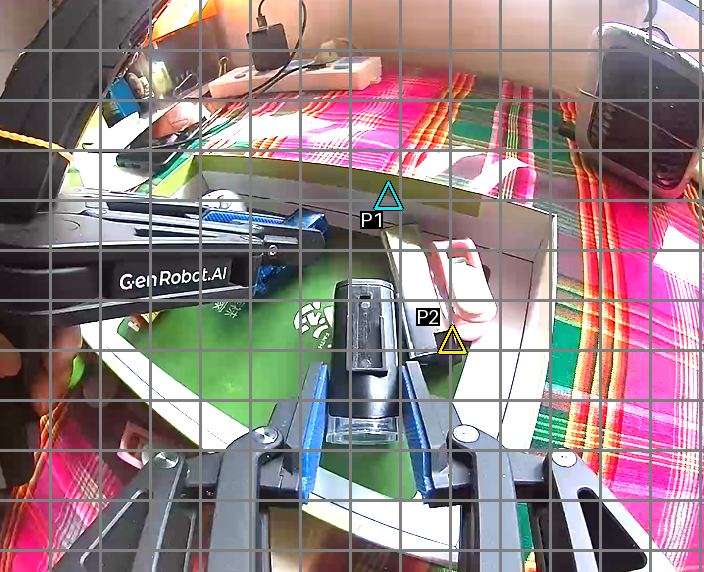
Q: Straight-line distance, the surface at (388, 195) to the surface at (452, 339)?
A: 3.3 inches.
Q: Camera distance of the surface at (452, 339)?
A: 5.0 inches.
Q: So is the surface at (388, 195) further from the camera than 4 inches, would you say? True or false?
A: True.
